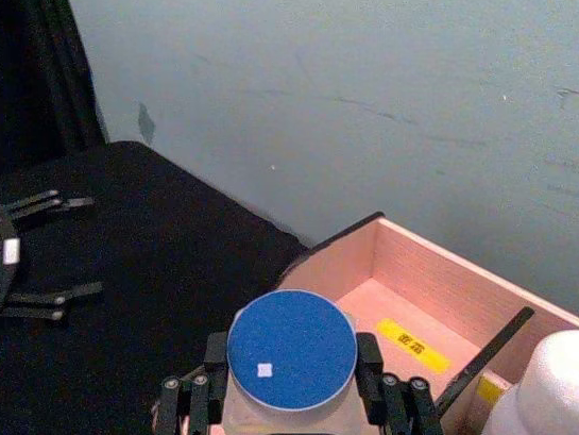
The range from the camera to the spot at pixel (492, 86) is 27.8 cm.
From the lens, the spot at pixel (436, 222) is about 35.8 cm away.
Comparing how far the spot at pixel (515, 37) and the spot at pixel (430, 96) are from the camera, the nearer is the spot at pixel (515, 37).
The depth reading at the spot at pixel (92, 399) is 33.4 cm.
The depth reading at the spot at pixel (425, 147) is 33.4 cm.
